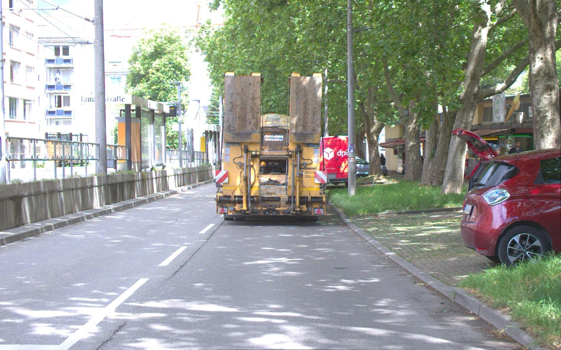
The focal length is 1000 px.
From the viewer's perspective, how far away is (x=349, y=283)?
41.6 feet

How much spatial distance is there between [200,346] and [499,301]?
3195 millimetres

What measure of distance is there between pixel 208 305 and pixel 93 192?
1560 cm

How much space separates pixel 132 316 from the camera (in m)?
9.89

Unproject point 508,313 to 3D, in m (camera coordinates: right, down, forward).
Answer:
(2.16, 1.33, 9.40)

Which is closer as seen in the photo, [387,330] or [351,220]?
[387,330]

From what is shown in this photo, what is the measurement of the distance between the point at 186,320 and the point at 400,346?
221cm

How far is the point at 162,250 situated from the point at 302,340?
27.3ft

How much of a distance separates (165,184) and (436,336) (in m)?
31.0

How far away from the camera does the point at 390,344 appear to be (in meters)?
8.58

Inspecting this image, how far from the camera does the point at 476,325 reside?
9.58 metres

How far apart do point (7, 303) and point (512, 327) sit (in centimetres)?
520

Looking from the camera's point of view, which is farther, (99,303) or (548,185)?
(548,185)

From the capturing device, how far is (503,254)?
12.7 metres

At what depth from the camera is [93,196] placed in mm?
25737

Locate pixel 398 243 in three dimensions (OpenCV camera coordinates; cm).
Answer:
(218, 130, 1819)

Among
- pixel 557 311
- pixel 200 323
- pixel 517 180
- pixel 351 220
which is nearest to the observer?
pixel 557 311

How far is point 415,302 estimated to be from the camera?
11054mm

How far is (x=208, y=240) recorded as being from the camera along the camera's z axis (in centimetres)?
1885

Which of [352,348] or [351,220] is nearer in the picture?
[352,348]

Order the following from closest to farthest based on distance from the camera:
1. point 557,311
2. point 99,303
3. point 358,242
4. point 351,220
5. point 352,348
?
1. point 352,348
2. point 557,311
3. point 99,303
4. point 358,242
5. point 351,220

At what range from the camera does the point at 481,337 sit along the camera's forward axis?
8.85 meters

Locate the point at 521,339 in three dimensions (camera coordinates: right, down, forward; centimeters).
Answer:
(209, 144, 861)
